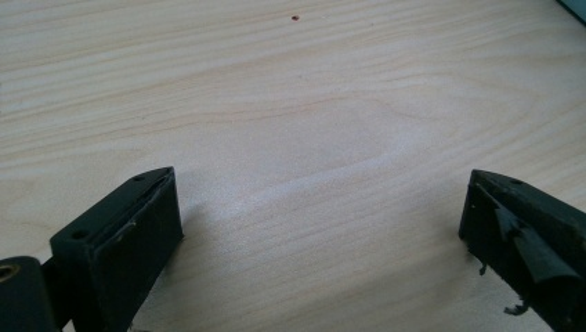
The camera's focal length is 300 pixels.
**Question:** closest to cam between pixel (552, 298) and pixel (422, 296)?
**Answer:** Pixel (552, 298)

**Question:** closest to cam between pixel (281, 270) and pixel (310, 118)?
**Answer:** Pixel (281, 270)

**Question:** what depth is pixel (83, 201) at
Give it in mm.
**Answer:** Roughly 130 mm

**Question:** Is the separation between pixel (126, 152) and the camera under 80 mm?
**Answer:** No

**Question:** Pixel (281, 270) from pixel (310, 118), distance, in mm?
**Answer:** Roughly 74 mm

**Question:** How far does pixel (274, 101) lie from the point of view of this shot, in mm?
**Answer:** Roughly 154 mm

